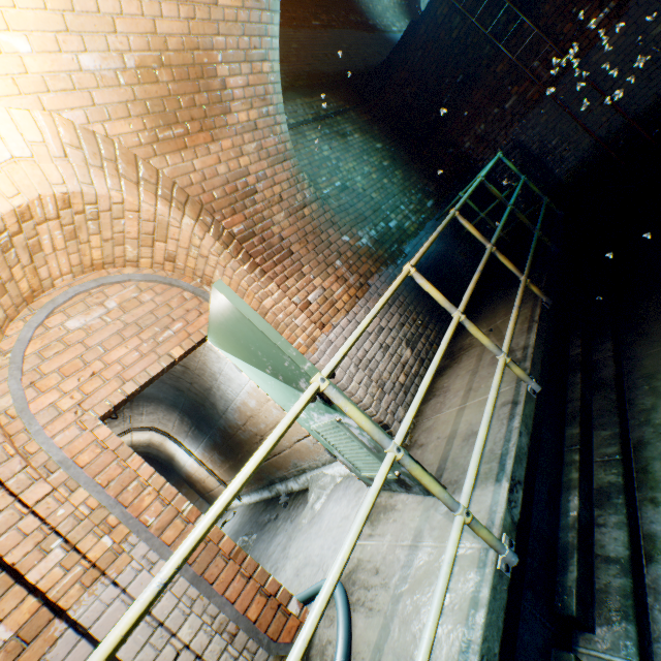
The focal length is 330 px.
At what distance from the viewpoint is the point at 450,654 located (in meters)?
1.45

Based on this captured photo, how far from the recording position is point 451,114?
6773 mm

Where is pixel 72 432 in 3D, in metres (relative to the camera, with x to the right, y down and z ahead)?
(-1.79, 0.71, 2.29)

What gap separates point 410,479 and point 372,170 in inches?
205

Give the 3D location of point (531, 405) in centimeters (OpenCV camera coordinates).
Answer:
(143, 53, 236)

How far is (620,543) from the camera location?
6.70 feet

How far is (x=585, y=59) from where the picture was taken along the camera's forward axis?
5.44 m

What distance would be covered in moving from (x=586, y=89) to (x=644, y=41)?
84 centimetres

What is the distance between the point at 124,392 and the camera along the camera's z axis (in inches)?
99.3

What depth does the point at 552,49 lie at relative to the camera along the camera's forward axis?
18.2 feet

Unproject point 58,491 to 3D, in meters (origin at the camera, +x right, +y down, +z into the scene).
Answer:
(-1.62, 0.95, 1.96)

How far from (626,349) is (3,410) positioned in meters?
5.25

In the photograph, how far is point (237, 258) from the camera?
3.16 m

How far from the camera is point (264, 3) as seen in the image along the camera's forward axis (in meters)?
3.03

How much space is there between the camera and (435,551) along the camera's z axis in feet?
6.42

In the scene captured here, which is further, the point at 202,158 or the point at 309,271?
the point at 309,271

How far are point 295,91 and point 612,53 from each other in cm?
515

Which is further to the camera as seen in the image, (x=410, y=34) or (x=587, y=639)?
(x=410, y=34)

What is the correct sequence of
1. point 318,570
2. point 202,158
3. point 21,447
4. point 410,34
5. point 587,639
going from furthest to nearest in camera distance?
point 410,34
point 202,158
point 318,570
point 21,447
point 587,639

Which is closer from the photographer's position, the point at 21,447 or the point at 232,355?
the point at 21,447

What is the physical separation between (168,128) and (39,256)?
4.58ft

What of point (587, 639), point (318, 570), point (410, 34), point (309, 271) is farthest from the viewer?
point (410, 34)

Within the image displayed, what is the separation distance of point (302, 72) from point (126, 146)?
546 cm
